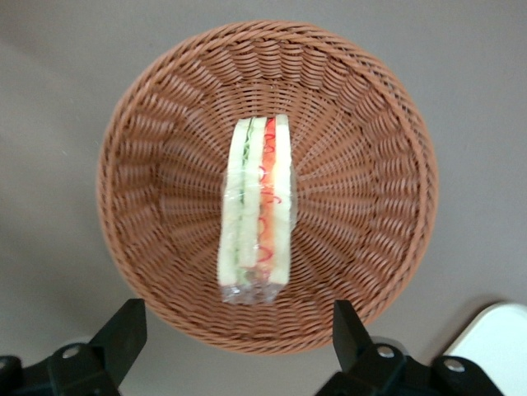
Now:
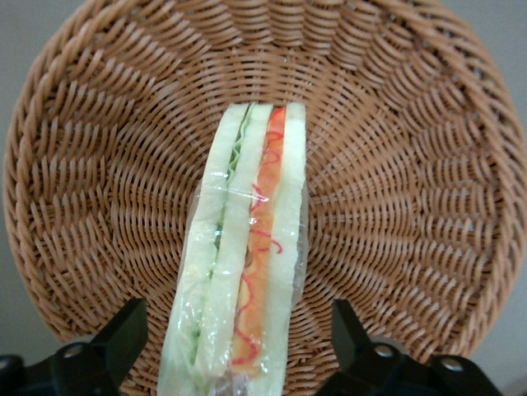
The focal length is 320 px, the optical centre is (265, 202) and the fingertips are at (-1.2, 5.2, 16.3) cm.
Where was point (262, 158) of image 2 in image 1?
[263, 150]
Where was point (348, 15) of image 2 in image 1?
[307, 57]
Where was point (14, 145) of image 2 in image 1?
[104, 158]
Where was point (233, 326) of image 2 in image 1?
[257, 243]
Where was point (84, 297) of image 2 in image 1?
[149, 262]
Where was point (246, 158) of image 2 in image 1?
[253, 151]
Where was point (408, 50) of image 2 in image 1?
[347, 75]
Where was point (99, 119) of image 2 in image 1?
[152, 138]
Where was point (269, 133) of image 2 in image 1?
[266, 135]
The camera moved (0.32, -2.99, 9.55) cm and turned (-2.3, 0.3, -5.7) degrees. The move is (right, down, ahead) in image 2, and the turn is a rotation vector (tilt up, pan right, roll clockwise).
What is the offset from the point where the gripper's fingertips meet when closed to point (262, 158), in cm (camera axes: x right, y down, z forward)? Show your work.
Same point in image 1: (263, 150)
Lens distortion: small
Without the rotation = (263, 150) rotated by (2.3, -0.3, 5.7) degrees = (267, 137)
Parallax in y = 137 - 158 = -21 px
Pixels from centre = 137 - 202 = -65 px
Depth = (focal length * move down - pixels from centre * move ahead) / parallax = (320 * (-2.99) - (-65) * 9.55) / (-21) = (-956.8 - (-620.75)) / (-21) = -336.05 / (-21) = 16.0 cm
Right of the camera = (x - centre x) * depth / focal length = (262 - 265) * 16.0 / 320 = -0.1 cm
Down from the camera = (y - centre y) * depth / focal length = (158 - 202) * 16.0 / 320 = -2.2 cm
From the fingertips = (right, down, depth) - fingertips = (-0.1, -2.2, 16.0) - (-1.2, 5.2, 16.3) = (1.1, -7.4, -0.3) cm
Would the fingertips close on that exact spot? no
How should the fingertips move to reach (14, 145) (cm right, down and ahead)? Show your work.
Same point in image 1: (104, 158)
Lens distortion: small
Without the rotation = (104, 158) rotated by (2.3, -0.3, 5.7) degrees = (107, 129)
Parallax in x = 107 - 14 = 93 px
Pixels from centre = 107 - 265 = -158 px
Depth = (focal length * move right - pixels from centre * move ahead) / parallax = (320 * 0.32 - (-158) * 9.55) / 93 = (102.4 - (-1508.9)) / 93 = 1611.3 / 93 = 17.3 cm
Right of the camera = (x - centre x) * depth / focal length = (14 - 265) * 17.3 / 320 = -13.6 cm
Down from the camera = (y - centre y) * depth / focal length = (145 - 202) * 17.3 / 320 = -3.1 cm
From the fingertips = (right, down, depth) - fingertips = (-13.6, -3.1, 17.3) - (-1.2, 5.2, 16.3) = (-12.4, -8.3, 1.0) cm
Would the fingertips close on that exact spot? no
